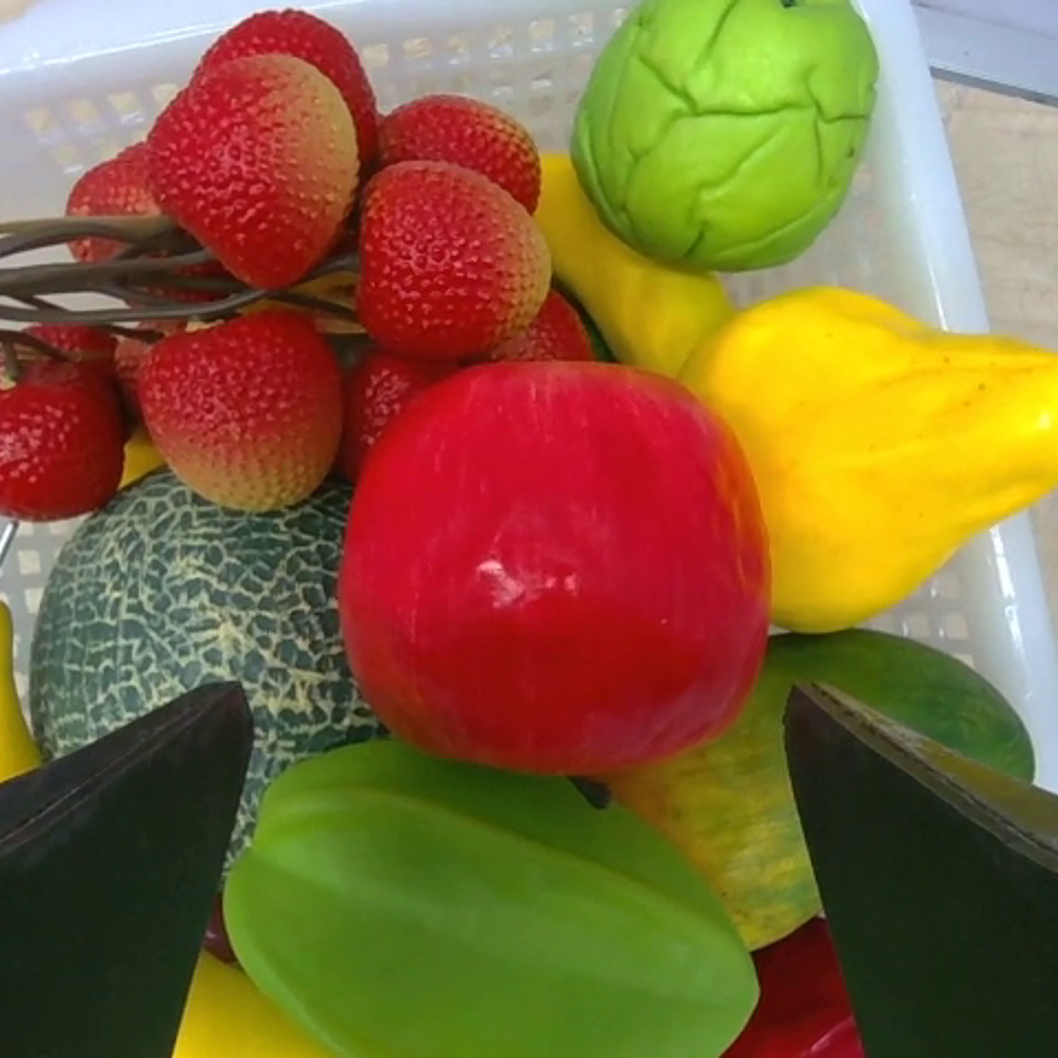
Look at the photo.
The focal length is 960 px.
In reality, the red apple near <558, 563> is 7.2 centimetres wide.
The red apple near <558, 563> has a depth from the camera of 14.5 centimetres.
